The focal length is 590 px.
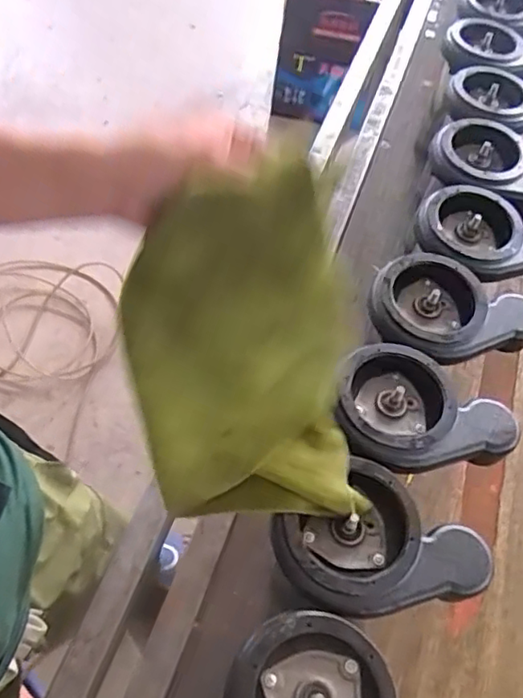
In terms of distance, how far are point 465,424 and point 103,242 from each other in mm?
1467

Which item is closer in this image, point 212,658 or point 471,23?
point 212,658

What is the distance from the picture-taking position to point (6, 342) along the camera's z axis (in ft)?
5.37

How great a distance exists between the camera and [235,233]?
0.36 metres

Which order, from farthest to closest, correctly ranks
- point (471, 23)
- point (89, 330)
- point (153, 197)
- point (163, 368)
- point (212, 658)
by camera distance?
1. point (89, 330)
2. point (471, 23)
3. point (212, 658)
4. point (163, 368)
5. point (153, 197)

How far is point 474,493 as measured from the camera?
27.58 inches

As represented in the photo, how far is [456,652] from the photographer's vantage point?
0.60 m

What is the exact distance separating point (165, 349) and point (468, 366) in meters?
0.50

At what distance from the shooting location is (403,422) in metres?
0.54

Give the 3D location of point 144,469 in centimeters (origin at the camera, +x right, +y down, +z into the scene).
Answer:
(-33.2, 34.1, 166.4)

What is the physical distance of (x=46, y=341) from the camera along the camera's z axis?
1.80 meters

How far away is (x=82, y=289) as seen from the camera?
5.866ft

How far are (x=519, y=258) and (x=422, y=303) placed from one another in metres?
0.14

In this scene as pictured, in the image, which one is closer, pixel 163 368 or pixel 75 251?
pixel 163 368

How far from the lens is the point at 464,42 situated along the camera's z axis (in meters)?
0.89

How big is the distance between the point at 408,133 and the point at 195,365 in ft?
2.67

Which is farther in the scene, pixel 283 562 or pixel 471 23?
pixel 471 23

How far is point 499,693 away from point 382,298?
404 millimetres

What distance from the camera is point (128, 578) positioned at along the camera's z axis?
59.9 centimetres

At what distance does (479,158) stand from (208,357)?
509mm

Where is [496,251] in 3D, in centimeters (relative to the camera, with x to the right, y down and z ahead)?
(25.8, -10.8, 65.8)

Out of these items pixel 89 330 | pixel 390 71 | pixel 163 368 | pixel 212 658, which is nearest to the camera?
pixel 163 368

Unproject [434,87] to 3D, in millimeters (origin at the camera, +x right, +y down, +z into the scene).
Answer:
(318, -481, 1101)
